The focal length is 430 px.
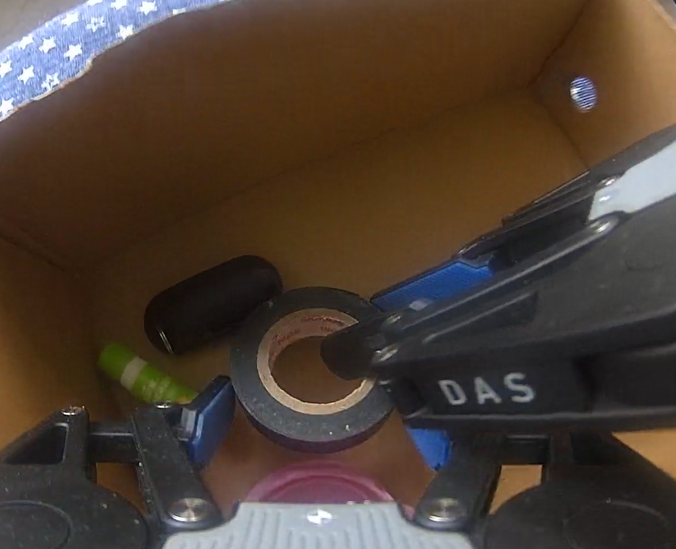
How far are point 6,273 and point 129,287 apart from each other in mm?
71

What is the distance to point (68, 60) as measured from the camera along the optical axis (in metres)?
0.226

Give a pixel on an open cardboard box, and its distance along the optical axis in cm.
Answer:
(314, 93), 16.1 cm

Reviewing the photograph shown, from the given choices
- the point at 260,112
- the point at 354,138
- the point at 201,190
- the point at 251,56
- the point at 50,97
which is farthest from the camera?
the point at 354,138

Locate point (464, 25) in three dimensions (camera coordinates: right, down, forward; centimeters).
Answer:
(5.6, -10.8, 15.8)

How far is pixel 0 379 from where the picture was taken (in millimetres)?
94

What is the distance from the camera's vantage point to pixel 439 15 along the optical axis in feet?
0.481

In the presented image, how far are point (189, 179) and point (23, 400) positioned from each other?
0.365 feet

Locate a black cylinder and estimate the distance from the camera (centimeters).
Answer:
(210, 308), 17.6 centimeters

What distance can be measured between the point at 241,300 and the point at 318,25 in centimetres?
11.4

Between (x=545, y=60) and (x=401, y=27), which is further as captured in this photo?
(x=545, y=60)

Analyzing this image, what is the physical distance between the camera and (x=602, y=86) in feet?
0.645

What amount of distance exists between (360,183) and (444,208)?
0.147 ft

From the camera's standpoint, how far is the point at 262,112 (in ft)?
0.514

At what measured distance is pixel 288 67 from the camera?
0.140 meters

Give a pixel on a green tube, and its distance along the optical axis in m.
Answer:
[141,375], 0.165 m

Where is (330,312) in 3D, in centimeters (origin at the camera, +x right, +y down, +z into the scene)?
(-0.3, 1.3, 15.2)

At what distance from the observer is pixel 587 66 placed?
0.198 m

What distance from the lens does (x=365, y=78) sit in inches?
6.55
